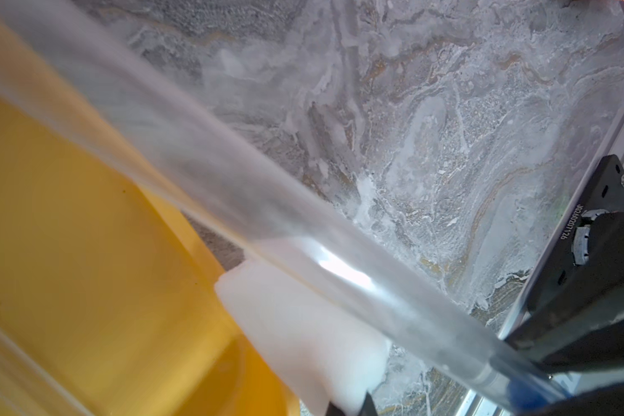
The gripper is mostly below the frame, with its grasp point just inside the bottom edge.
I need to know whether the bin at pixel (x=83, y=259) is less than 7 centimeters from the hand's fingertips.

No

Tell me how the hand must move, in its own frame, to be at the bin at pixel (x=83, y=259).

12.7 centimeters left, 2.2 centimeters up and 5.4 centimeters forward

